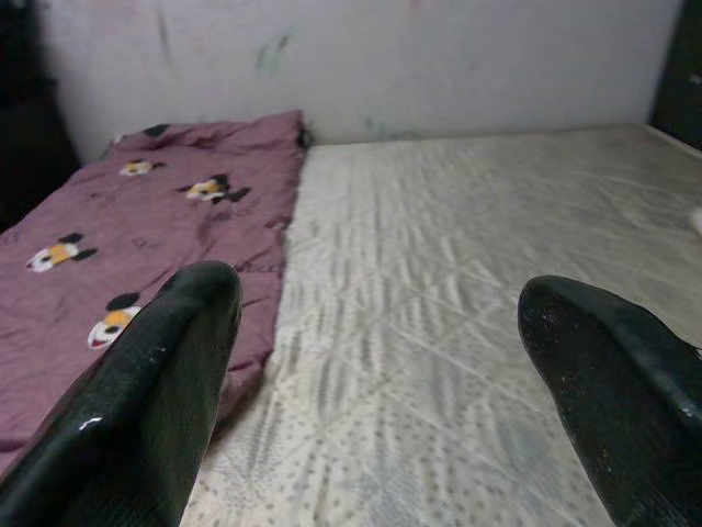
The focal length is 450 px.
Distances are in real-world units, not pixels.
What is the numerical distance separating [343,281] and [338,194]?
0.368m

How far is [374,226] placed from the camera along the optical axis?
951mm

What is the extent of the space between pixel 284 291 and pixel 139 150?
907mm

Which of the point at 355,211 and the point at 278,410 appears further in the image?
the point at 355,211

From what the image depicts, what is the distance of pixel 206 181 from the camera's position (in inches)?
45.97

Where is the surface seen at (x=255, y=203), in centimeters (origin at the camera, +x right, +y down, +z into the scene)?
(-23.3, -14.2, 104.9)

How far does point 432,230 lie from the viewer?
0.922m

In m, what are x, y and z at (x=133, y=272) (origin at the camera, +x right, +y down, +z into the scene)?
(-0.422, 0.016, 0.851)

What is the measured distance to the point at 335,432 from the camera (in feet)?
1.758

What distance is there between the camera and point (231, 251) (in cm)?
86.5

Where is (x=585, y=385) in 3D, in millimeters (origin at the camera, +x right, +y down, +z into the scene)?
(40, 21, 78)

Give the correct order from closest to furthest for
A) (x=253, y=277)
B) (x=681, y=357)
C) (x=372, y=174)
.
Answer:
(x=681, y=357), (x=253, y=277), (x=372, y=174)

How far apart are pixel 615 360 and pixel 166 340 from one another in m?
0.070

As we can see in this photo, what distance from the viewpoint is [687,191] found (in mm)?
992

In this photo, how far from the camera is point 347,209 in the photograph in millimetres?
1031

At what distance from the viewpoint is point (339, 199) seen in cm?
108.1

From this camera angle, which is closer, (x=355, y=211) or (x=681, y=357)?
(x=681, y=357)

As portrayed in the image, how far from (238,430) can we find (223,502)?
0.089 meters

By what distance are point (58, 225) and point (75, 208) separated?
0.086 meters

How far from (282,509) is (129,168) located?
1.131 meters

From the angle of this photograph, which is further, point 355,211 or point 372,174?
point 372,174

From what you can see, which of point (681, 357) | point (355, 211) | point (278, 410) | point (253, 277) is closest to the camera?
point (681, 357)

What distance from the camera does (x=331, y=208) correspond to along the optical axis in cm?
104.2
